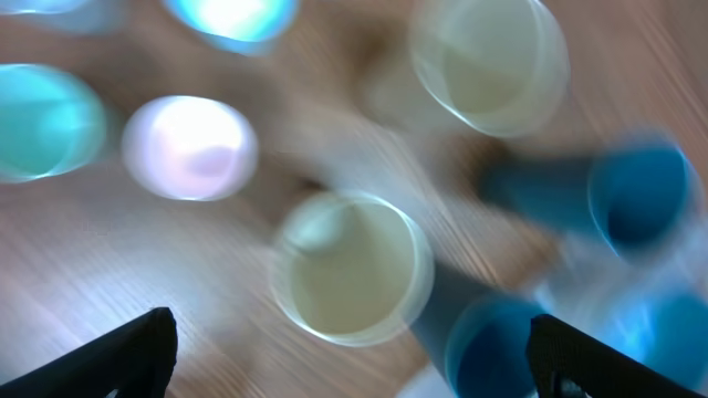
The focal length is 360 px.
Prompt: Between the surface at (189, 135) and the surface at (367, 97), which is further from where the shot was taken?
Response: That would be the surface at (367, 97).

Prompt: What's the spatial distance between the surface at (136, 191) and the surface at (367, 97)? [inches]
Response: Approximately 9.5 inches.

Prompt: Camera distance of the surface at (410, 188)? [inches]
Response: Roughly 15.5 inches.

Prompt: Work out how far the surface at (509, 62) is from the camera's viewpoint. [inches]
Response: It's roughly 10.3 inches from the lens.

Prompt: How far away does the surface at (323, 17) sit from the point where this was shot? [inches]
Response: Approximately 13.9 inches.

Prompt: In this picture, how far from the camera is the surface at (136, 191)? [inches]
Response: About 13.1 inches.

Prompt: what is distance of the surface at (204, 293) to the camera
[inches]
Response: Looks like 14.0 inches.

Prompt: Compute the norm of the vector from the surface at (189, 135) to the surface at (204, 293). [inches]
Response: They're about 6.2 inches apart.

